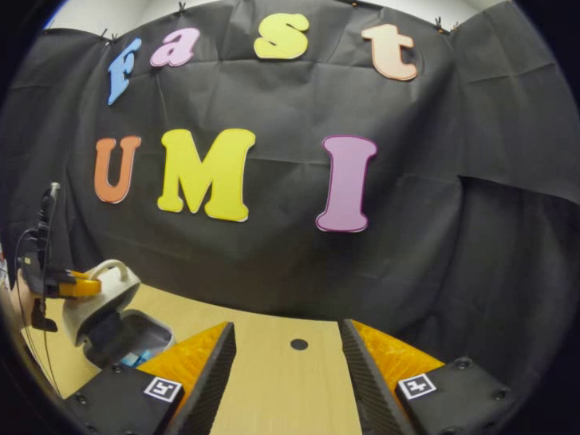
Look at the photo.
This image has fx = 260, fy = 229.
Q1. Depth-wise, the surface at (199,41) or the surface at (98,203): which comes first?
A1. the surface at (199,41)

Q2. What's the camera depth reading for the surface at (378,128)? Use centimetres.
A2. 71.3 cm

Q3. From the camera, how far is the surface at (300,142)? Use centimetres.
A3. 73.8 cm

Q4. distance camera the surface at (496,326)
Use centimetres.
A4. 54.9 cm

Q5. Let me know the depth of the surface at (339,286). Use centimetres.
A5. 80.9 cm

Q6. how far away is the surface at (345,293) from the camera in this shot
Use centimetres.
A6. 81.1 cm

